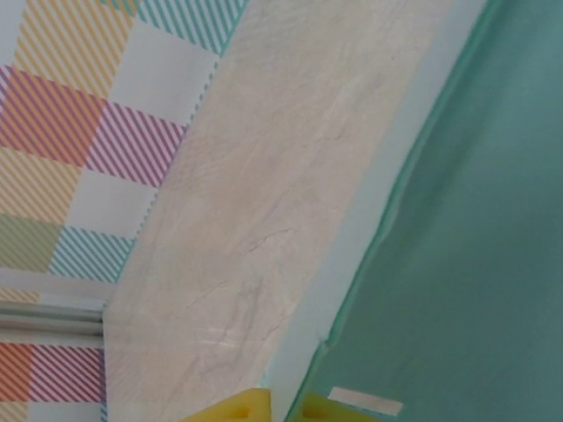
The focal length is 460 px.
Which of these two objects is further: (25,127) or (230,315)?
(25,127)

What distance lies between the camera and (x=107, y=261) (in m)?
0.60

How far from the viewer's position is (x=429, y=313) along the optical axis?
9.4cm

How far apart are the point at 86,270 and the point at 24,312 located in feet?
0.33

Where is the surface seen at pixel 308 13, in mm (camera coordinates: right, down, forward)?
(18, -135, 325)

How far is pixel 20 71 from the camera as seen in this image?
433 millimetres

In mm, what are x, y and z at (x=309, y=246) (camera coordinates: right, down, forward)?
(16, 21, 264)

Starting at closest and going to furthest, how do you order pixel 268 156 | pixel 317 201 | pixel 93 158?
pixel 317 201, pixel 268 156, pixel 93 158

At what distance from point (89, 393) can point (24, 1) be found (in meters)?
0.46

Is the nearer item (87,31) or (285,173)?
(285,173)

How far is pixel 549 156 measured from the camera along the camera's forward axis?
0.09 metres

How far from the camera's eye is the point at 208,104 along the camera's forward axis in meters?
0.45

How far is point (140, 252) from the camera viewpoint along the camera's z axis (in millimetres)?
530

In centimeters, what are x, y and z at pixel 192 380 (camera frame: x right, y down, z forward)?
(-7.0, 13.2, 35.0)

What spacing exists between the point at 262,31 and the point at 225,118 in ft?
0.25

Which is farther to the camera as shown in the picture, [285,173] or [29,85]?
[29,85]

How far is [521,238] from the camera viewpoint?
0.09 metres

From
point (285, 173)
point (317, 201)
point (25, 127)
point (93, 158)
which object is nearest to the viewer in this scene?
point (317, 201)

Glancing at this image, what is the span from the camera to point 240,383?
0.29 meters

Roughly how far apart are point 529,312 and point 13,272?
0.62 meters

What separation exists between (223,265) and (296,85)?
0.458ft

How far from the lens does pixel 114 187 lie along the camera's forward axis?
21.20 inches

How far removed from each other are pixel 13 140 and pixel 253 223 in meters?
0.30
